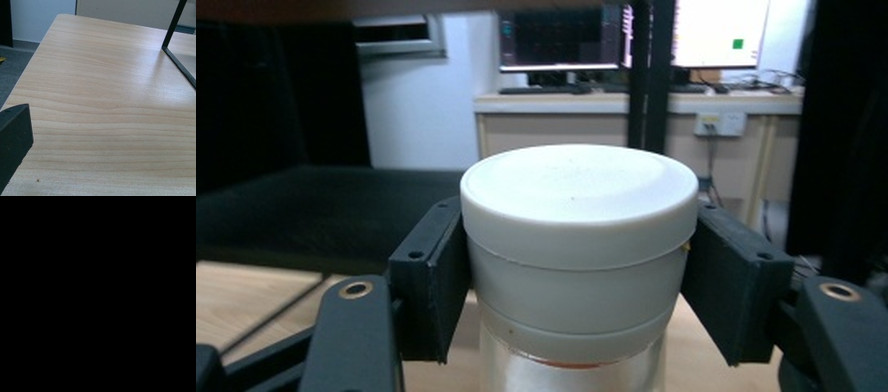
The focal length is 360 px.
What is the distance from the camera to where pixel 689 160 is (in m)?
1.321

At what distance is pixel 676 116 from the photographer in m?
1.272
